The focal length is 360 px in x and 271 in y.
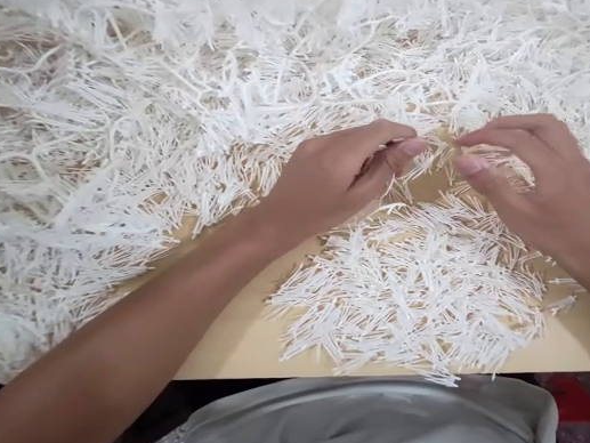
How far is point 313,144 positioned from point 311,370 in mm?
214

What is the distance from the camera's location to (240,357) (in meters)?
0.294

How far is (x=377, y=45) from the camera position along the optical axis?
282 millimetres

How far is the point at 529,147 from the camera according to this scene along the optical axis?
0.624 ft

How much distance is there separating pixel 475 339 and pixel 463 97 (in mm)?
239

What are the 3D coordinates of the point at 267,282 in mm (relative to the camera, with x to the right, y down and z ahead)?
(-19, 60, 296)

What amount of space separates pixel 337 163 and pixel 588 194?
0.507 ft

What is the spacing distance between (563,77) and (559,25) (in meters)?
0.063

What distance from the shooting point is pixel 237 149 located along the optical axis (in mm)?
300

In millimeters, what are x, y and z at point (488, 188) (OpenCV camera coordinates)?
(118, -26, 201)

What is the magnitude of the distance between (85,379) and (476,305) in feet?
0.824

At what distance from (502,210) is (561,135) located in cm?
7.6

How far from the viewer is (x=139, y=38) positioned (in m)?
0.286

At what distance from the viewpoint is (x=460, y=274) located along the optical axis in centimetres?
26.9

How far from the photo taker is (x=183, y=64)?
0.886ft

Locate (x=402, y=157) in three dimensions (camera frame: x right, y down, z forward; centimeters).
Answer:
(6.6, -5.2, 21.1)

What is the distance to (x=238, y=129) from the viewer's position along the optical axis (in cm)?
25.9

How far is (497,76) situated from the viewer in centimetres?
26.5
